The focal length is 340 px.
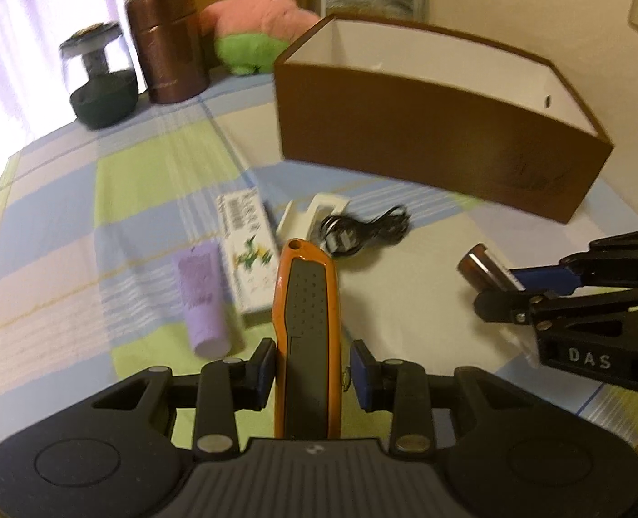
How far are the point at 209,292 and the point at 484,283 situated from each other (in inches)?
7.30

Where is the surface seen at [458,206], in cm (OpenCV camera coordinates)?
(14.2, -5.4, 32.2)

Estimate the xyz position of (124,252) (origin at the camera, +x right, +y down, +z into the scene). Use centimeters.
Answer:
(-18.5, -0.7, 28.5)

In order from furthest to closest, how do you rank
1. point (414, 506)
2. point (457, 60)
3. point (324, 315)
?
point (457, 60) > point (324, 315) > point (414, 506)

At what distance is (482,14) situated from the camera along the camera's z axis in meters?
0.42

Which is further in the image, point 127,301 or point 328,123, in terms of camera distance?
point 328,123

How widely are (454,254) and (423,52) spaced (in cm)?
33.1

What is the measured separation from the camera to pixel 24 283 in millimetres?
258

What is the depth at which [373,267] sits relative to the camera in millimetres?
277

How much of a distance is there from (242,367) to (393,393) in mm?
50

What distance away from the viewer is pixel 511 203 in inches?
12.48

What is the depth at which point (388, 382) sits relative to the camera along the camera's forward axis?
103 mm

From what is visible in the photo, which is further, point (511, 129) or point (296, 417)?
point (511, 129)

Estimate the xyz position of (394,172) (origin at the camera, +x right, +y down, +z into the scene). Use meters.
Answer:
(0.078, -0.089, 0.337)

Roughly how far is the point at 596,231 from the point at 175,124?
1.871 feet

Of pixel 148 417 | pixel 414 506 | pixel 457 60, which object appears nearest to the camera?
pixel 414 506

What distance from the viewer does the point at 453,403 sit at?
0.288 ft

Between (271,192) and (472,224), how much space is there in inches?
7.94

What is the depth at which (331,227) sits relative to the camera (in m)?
0.24

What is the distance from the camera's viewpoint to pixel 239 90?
18.76 inches

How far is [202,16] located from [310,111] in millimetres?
344

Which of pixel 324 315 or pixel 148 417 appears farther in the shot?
pixel 324 315

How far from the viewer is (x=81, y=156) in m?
0.39
